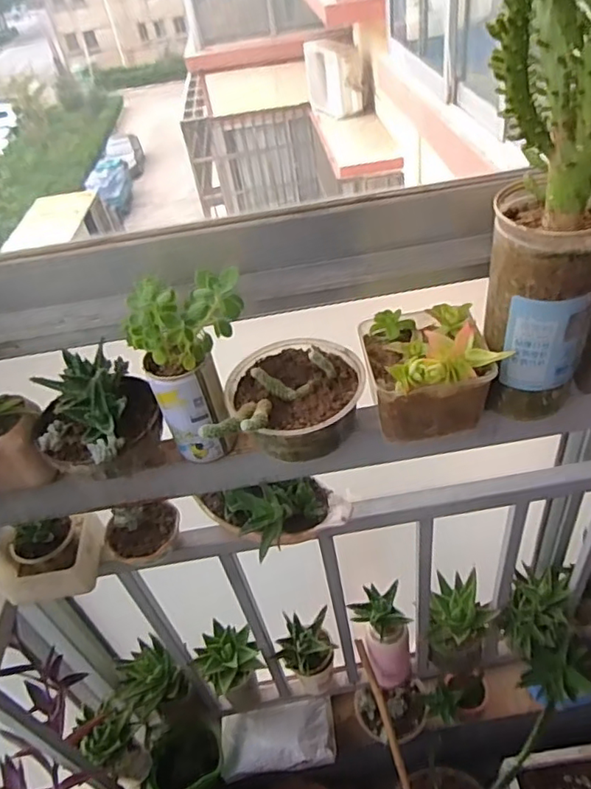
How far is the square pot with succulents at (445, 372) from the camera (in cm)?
58.3
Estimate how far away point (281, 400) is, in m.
0.557
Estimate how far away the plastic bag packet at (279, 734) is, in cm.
111.9
